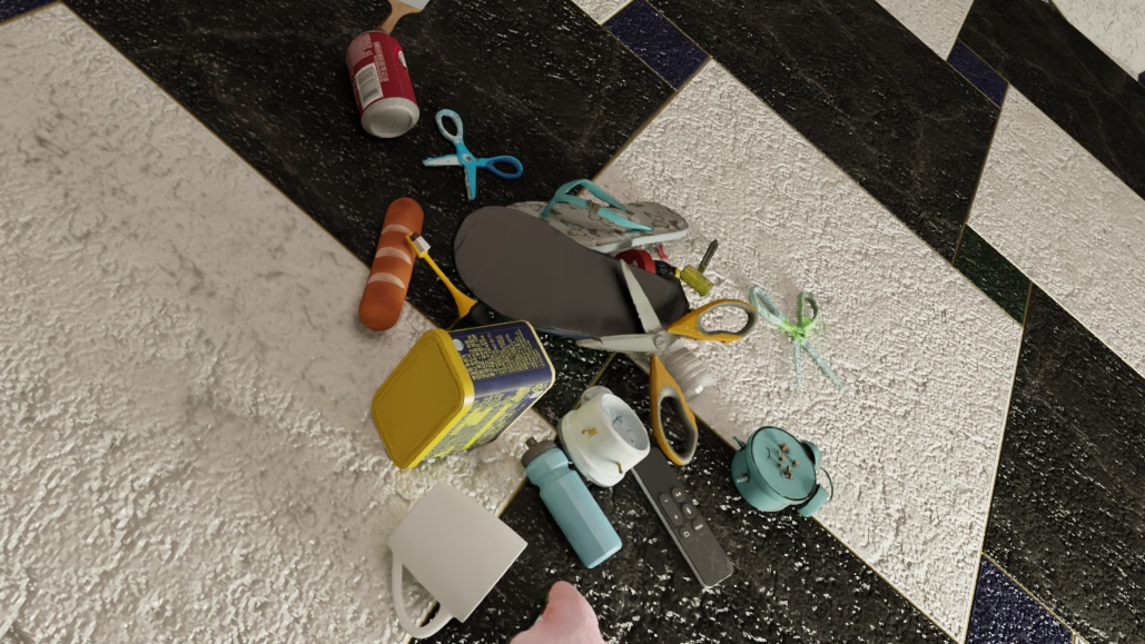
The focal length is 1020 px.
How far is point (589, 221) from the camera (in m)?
1.153
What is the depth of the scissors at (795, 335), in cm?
128.7
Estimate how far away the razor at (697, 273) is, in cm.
127.1
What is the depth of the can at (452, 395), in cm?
89.3
